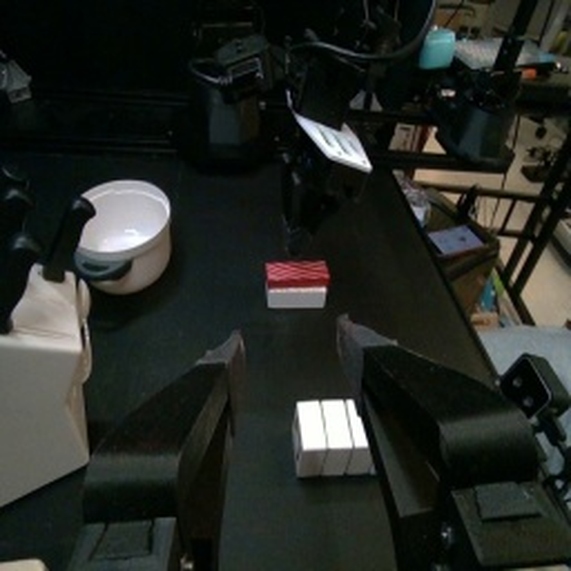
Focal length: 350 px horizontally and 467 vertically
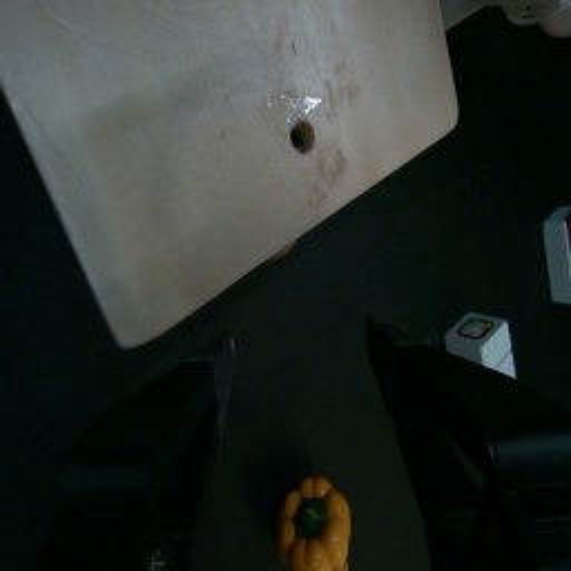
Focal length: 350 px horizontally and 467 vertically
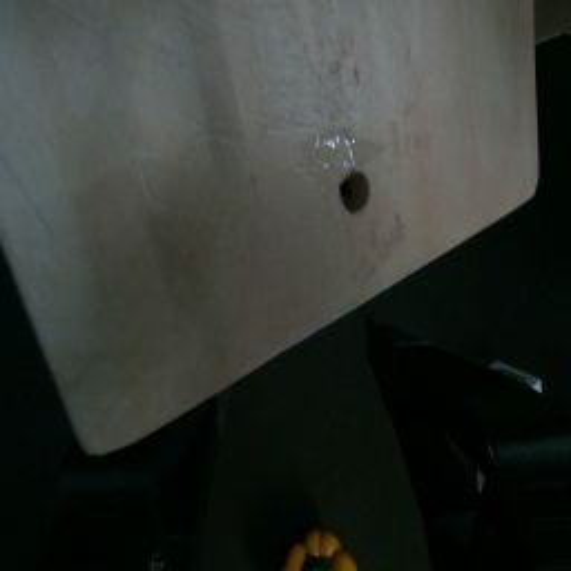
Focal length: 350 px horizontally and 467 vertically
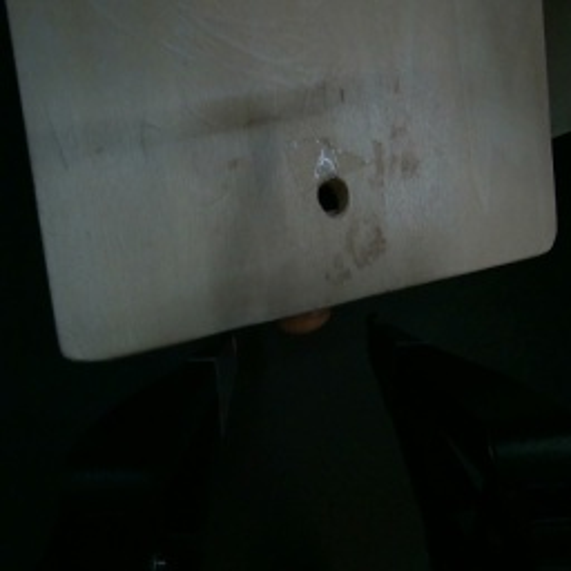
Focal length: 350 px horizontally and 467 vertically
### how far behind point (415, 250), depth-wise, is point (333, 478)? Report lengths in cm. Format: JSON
{"estimate_cm": 13}

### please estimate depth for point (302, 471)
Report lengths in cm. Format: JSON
{"estimate_cm": 23}

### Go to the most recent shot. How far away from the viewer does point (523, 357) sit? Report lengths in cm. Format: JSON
{"estimate_cm": 27}

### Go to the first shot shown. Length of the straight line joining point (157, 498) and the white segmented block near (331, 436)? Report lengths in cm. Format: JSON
{"estimate_cm": 26}

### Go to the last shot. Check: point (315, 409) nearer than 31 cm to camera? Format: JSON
{"estimate": true}

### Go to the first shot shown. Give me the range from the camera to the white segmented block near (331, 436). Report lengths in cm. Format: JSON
{"estimate_cm": 31}

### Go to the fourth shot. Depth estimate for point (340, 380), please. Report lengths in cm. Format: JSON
{"estimate_cm": 24}

